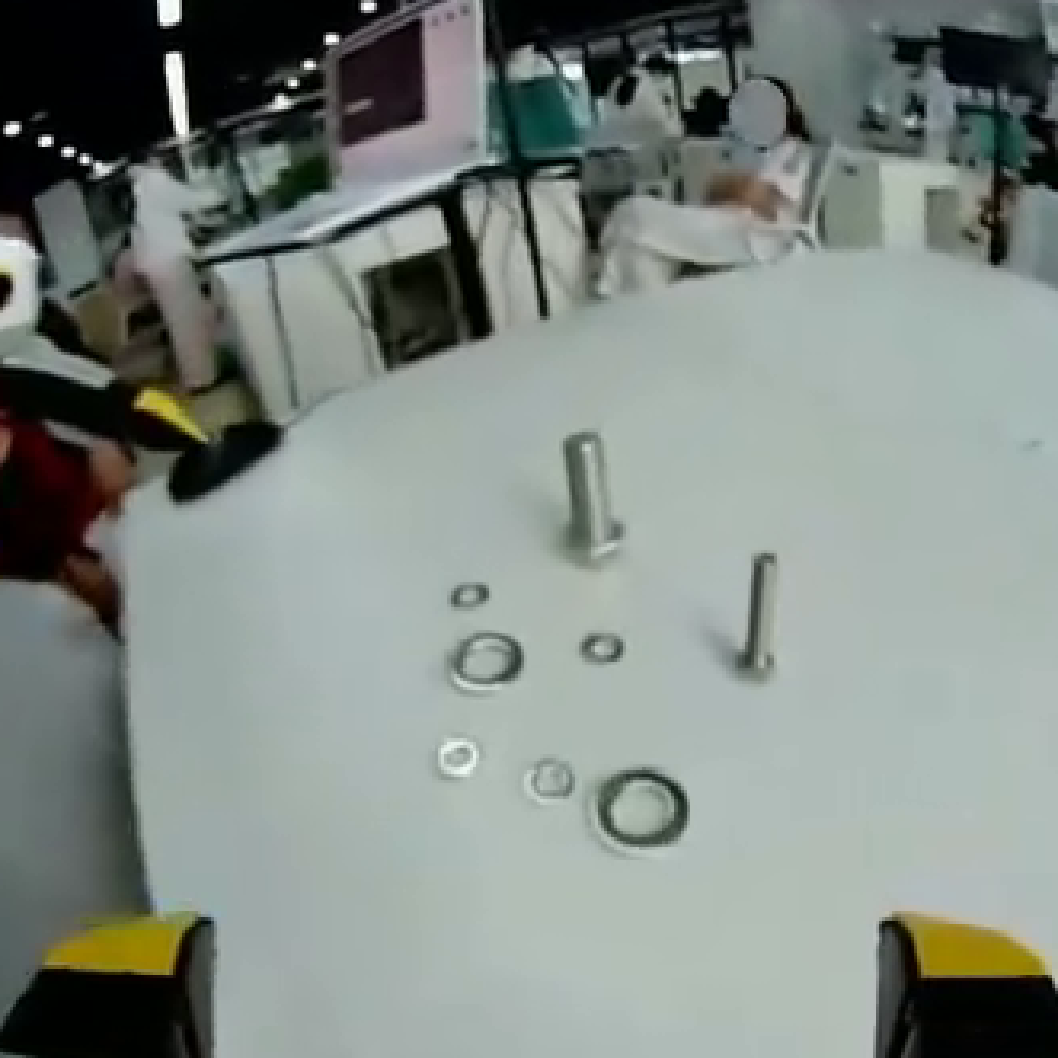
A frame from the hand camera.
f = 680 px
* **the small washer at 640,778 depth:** 24.3 cm
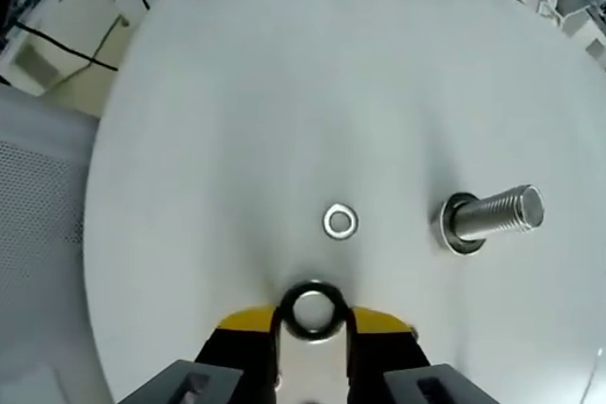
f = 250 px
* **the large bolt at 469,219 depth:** 9.6 cm
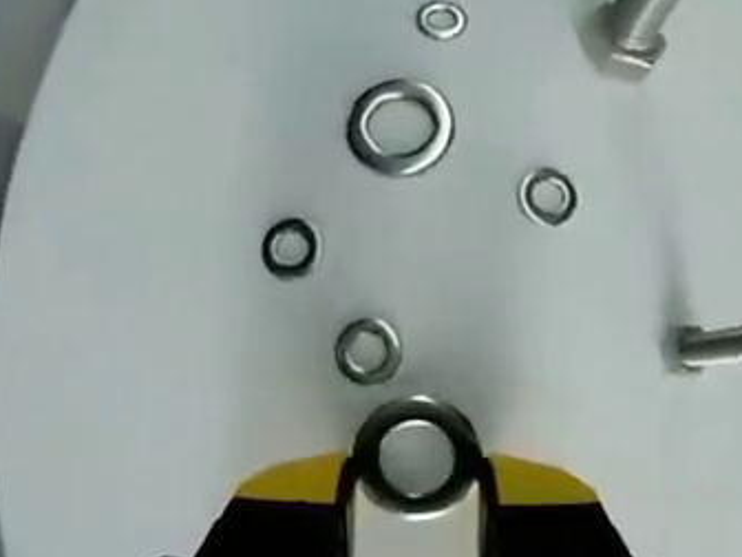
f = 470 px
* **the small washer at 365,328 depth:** 13.5 cm
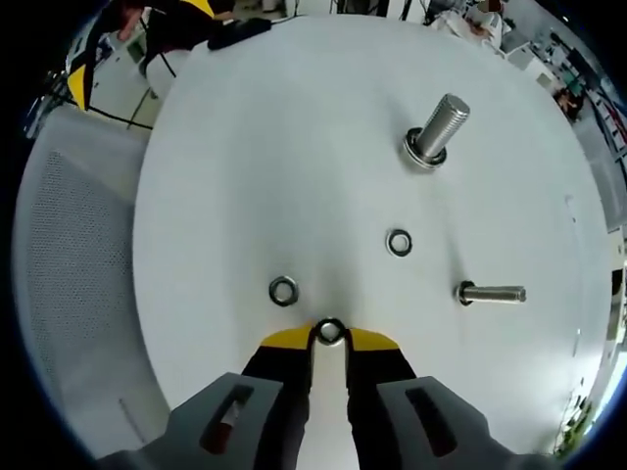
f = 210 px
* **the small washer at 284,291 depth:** 12.7 cm
